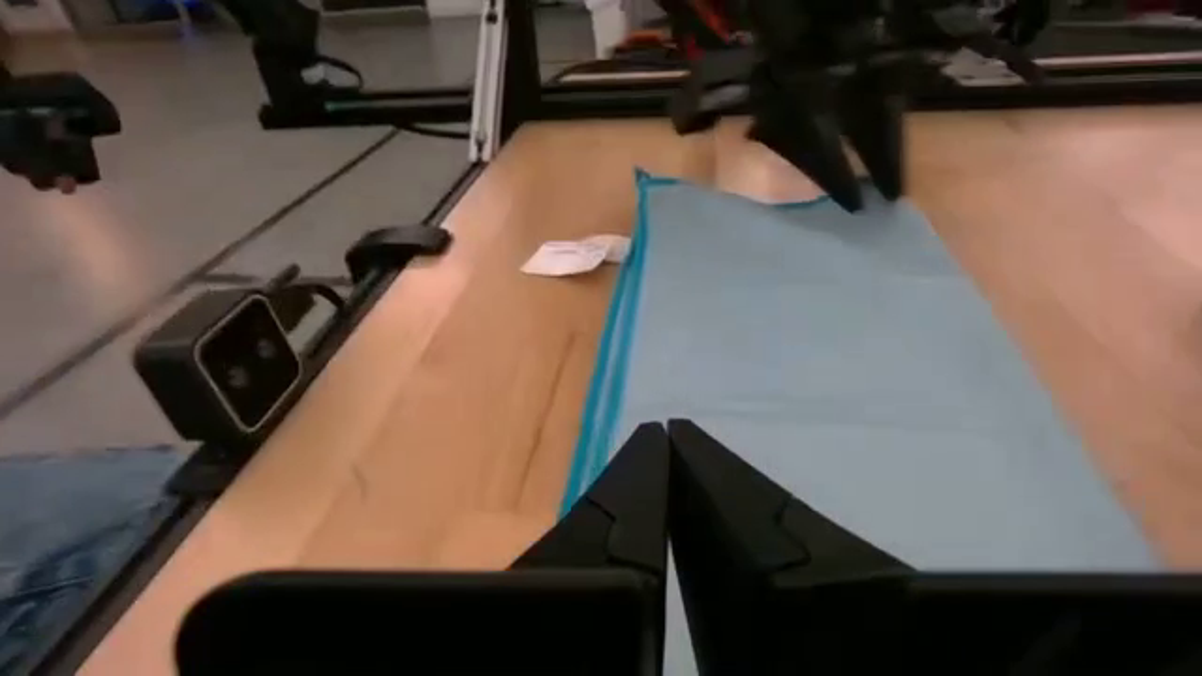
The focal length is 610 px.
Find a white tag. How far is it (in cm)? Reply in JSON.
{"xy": [560, 260], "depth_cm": 35.1}
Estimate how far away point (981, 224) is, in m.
0.36
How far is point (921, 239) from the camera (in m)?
0.35
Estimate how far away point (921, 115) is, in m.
0.53
